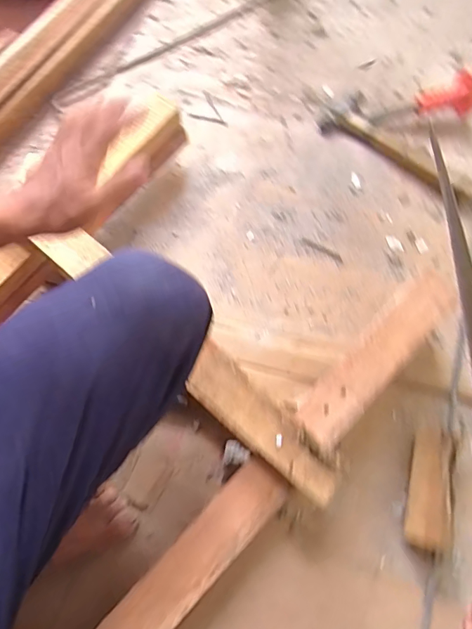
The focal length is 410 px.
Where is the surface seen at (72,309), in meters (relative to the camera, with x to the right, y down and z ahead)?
(-0.125, -0.004, 0.317)

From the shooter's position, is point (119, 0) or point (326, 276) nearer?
point (326, 276)

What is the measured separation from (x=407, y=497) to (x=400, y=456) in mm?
53

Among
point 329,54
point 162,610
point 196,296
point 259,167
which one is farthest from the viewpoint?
point 329,54

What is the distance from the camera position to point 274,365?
24.68 inches

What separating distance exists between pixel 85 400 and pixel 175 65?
802 mm

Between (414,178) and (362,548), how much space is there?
0.599 metres

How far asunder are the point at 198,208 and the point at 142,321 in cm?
44.9

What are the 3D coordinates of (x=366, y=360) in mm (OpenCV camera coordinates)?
(161, 57, 510)

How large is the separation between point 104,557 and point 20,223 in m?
0.432

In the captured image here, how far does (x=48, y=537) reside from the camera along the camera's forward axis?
0.314m

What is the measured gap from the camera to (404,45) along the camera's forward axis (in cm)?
86.5

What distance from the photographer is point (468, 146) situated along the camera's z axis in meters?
0.756

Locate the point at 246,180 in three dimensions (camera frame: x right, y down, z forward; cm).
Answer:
(1.9, -23.6, 73.7)

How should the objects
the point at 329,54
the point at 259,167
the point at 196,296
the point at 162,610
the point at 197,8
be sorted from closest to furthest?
1. the point at 196,296
2. the point at 162,610
3. the point at 259,167
4. the point at 329,54
5. the point at 197,8

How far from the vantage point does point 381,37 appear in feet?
2.849

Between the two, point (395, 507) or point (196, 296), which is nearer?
point (196, 296)

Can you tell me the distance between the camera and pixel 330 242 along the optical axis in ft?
2.286

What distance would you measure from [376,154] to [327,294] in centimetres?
29.0

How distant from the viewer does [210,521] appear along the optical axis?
0.459m

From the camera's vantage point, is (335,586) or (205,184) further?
(205,184)

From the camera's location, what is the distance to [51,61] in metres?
0.781

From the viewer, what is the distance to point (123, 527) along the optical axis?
542 mm
